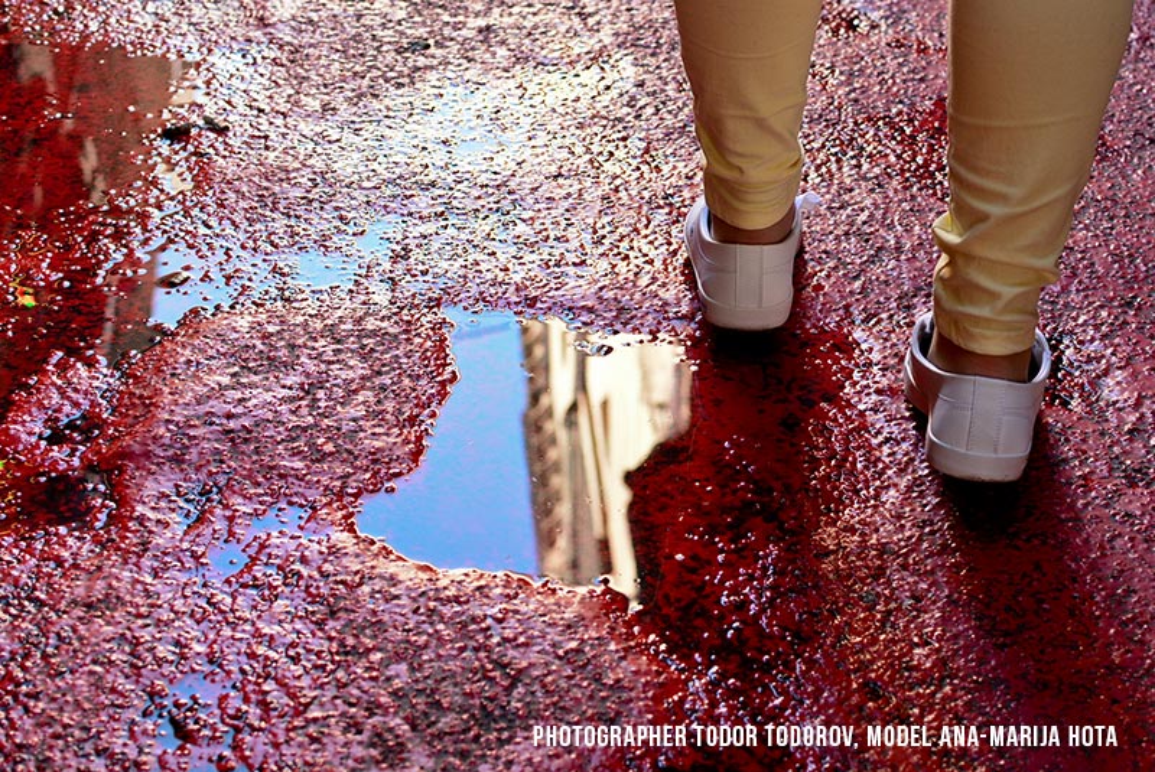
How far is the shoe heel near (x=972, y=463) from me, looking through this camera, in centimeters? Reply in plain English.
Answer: The shoe heel near (x=972, y=463) has a depth from the camera of 132.1 cm.
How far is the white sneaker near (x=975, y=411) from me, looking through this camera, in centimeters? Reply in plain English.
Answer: The white sneaker near (x=975, y=411) has a depth from the camera of 130.7 cm.
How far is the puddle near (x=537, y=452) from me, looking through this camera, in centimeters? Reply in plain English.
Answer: The puddle near (x=537, y=452) has a depth from the camera of 137.8 cm.
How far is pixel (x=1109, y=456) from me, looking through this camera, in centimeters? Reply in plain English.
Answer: Pixel (x=1109, y=456) has a depth from the camera of 136.0 cm.
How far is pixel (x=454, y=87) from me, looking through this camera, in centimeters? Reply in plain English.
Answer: Pixel (x=454, y=87) has a depth from the camera of 180.2 cm.
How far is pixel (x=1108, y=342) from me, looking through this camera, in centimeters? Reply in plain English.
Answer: Pixel (x=1108, y=342) has a depth from the camera of 146.2 cm.
